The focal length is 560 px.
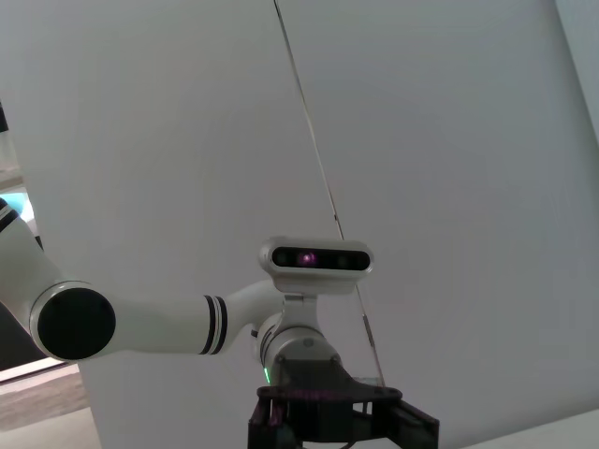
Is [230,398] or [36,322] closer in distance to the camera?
[36,322]

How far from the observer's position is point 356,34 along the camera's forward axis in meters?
0.780

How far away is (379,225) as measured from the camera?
78.8 cm

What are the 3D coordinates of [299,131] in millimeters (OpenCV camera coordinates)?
(-8, -131, 784)

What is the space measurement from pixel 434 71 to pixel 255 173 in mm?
285

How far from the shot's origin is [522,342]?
795 mm

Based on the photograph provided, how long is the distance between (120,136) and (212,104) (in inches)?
5.27

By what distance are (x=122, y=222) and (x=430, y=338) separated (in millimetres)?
457

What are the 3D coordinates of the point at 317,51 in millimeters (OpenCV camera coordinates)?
(16, -239, 780)

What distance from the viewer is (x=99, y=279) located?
2.567ft

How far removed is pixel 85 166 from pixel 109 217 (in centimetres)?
7.7

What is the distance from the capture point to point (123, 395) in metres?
0.773

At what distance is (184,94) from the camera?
0.780 meters

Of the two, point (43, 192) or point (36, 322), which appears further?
point (43, 192)

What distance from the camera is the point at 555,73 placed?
2.580 feet

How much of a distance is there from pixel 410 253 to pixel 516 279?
0.151 metres

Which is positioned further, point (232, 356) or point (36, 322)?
point (232, 356)

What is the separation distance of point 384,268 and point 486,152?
0.215m

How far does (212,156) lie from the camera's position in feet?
2.568

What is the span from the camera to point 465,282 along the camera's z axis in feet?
2.599

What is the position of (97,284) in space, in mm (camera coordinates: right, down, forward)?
(-285, 81, 782)
